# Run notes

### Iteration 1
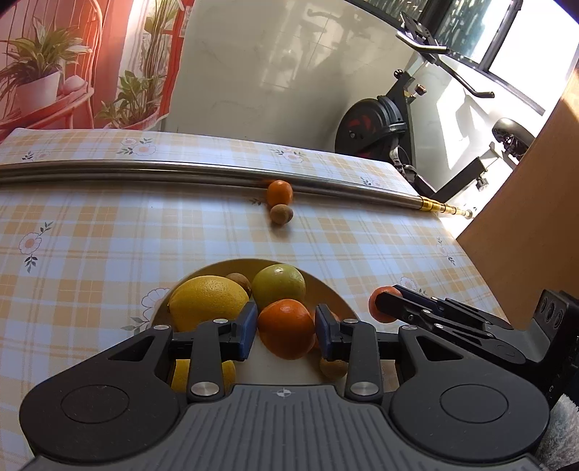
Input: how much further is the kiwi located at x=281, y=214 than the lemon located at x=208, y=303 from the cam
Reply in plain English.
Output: Estimated 15.3cm.
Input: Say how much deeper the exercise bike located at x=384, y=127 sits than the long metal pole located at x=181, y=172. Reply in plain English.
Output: The exercise bike located at x=384, y=127 sits 78.4cm further back.
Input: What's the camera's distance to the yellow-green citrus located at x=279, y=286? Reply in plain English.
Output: I'd estimate 22.4cm.
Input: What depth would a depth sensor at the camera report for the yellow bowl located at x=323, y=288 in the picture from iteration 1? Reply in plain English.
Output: 26.3cm or so.

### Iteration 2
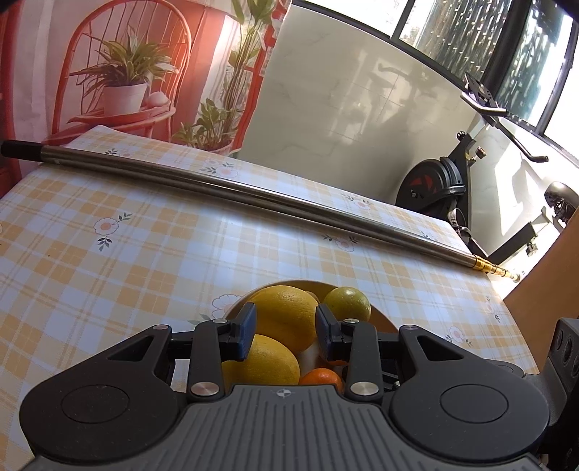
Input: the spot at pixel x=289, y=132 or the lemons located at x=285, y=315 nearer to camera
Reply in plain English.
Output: The lemons located at x=285, y=315 are closest.
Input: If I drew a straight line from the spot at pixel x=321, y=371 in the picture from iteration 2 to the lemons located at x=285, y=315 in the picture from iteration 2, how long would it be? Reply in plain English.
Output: About 5.2cm, straight-line.
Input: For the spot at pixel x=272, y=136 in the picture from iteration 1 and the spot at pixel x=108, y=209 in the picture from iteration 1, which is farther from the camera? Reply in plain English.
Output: The spot at pixel x=272, y=136 in the picture from iteration 1 is more distant.
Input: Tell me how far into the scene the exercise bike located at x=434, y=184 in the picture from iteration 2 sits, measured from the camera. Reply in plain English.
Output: It's 117.3cm away.
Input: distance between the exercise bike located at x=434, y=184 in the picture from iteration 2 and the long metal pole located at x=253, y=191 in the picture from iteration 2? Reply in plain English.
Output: I'd say 115.0cm.
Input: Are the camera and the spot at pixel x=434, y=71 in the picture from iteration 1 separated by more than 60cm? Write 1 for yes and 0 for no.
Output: 1
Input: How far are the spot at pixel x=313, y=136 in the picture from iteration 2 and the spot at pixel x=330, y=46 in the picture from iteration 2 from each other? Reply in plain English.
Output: Estimated: 51.1cm.
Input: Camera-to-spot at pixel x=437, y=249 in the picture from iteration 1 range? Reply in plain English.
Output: 44.7cm from the camera.
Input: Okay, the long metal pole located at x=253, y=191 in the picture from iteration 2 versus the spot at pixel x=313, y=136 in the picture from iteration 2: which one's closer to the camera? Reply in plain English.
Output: The long metal pole located at x=253, y=191 in the picture from iteration 2 is the nearer one.
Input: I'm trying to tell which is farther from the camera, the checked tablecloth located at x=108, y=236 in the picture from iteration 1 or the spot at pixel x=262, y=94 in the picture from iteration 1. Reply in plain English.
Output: The spot at pixel x=262, y=94 in the picture from iteration 1 is deeper.
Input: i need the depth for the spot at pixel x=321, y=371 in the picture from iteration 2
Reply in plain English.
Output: Estimated at 18.8cm.
